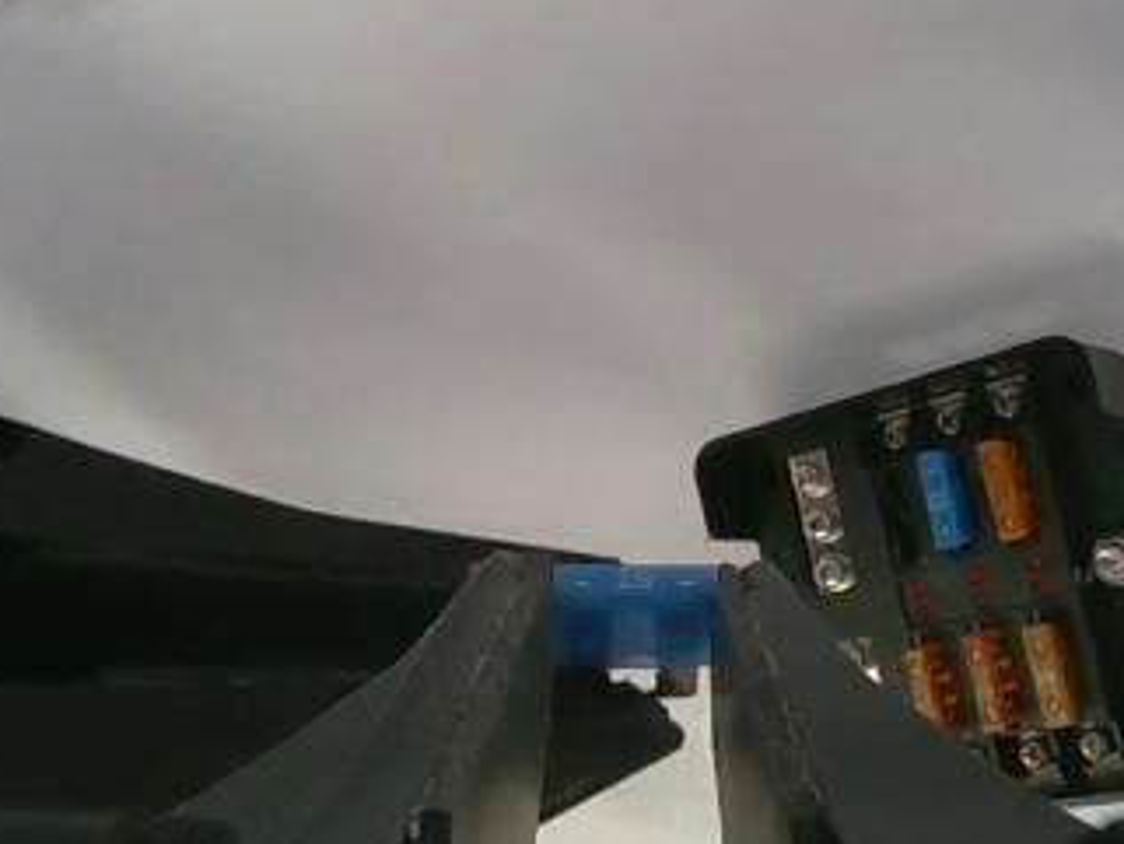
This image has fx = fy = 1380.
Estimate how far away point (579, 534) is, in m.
0.354
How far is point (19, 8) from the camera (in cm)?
50.3
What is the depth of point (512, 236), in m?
0.368
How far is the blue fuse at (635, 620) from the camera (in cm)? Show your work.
Actual span ≈ 1.0 cm
Edges: (635, 569), (635, 667)
Apparent span = 667 - 569 = 98 px
Distance = focal length × actual span / apparent span = 1380 × 1.0 / 98 = 14.1 cm
